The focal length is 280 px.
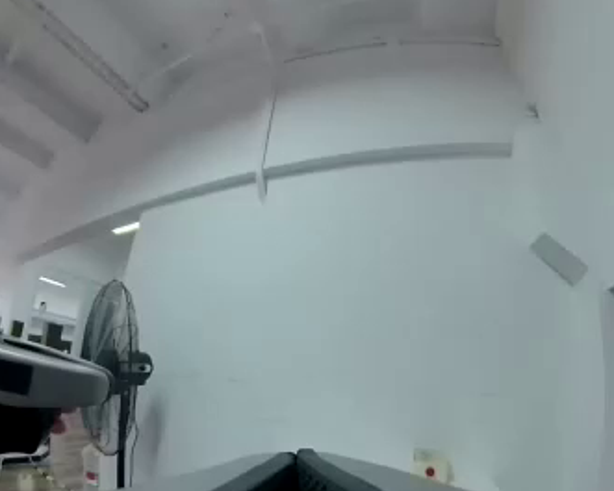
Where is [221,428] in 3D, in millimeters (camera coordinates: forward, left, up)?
(1113, 410, -861)

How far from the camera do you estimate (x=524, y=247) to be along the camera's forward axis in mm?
1078

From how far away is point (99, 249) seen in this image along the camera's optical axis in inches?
100.48

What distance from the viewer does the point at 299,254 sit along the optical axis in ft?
4.604

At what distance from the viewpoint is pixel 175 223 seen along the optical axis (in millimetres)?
1857

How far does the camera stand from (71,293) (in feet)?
8.864

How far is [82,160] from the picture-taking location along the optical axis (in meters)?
3.107

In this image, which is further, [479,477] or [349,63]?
[349,63]

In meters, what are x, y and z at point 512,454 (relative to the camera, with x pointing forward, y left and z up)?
(0.724, -0.790, -0.727)

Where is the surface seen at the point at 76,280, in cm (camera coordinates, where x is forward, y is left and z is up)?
(270.9, 267.6, -28.7)

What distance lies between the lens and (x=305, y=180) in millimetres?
1614

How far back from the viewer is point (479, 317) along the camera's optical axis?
1009mm

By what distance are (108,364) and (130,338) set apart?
167mm

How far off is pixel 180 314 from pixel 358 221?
1107mm

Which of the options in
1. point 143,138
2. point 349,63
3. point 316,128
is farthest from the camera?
point 143,138

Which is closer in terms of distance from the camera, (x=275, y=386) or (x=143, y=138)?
(x=275, y=386)

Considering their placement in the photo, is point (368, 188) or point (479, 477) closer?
point (479, 477)

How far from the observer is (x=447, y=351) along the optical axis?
0.989 meters

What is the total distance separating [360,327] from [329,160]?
92.0cm

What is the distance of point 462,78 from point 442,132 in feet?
1.697

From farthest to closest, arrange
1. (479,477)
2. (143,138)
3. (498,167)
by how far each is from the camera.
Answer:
(143,138)
(498,167)
(479,477)

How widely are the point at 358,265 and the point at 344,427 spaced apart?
706 mm

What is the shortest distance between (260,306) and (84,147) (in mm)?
3837
